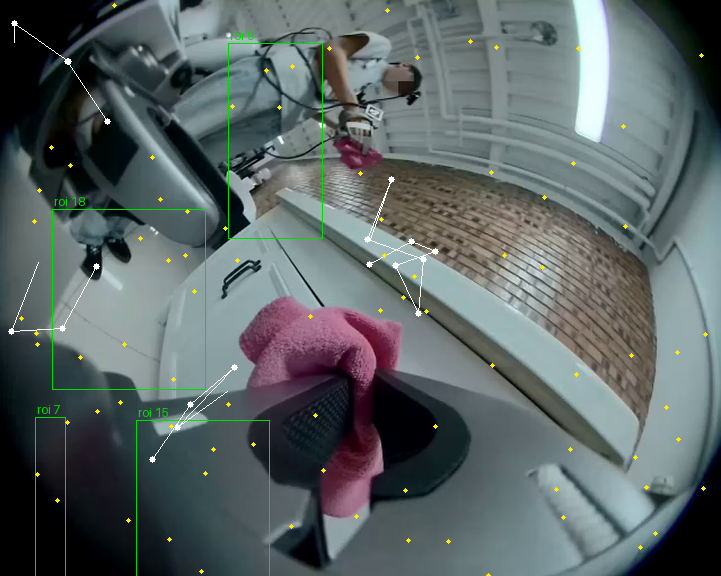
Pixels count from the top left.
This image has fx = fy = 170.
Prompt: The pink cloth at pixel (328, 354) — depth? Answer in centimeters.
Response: Approximately 9.5cm.

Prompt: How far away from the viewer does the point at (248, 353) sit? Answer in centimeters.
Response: 9.8cm.

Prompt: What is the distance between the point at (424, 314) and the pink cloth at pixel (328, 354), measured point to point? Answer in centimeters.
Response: roughly 13.6cm

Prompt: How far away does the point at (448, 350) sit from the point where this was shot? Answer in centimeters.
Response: Around 16.2cm.

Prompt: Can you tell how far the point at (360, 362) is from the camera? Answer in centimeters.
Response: Maybe 9.5cm.

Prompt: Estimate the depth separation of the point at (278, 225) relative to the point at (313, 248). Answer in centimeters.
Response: 13.2cm farther.

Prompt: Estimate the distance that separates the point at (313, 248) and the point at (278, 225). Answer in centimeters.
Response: It comes to 22.8cm.

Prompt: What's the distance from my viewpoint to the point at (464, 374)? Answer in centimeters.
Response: Maybe 14.3cm.

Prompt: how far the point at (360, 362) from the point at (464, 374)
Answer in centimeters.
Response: My estimate is 12.2cm.

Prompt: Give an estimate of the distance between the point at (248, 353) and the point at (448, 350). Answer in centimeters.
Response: Around 18.0cm, point to point.

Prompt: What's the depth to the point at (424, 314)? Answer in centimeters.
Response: I'd estimate 19.3cm.

